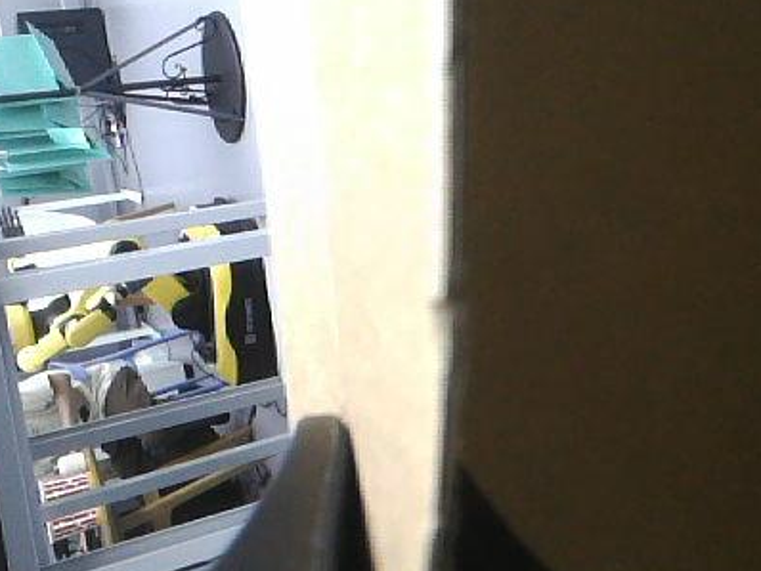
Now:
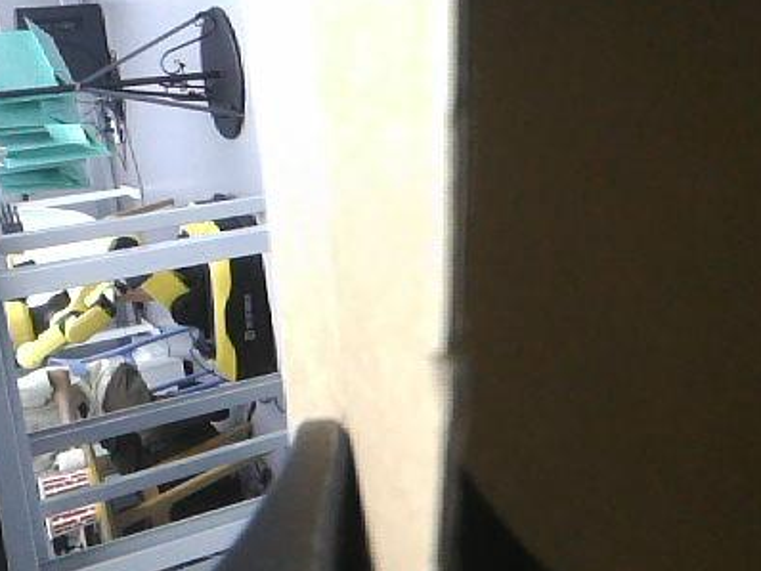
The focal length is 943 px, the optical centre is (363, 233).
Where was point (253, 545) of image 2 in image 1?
on the gripper
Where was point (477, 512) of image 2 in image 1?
on the gripper
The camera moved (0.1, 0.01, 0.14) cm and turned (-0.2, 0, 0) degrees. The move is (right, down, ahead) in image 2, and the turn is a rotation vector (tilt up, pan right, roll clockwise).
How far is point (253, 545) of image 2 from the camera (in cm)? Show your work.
Same point in image 1: it moves with the camera, so can't triangulate
Depth by eye: about 8.5 cm
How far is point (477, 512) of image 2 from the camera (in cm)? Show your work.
Same point in image 1: it moves with the camera, so can't triangulate
Depth by eye: about 9.0 cm
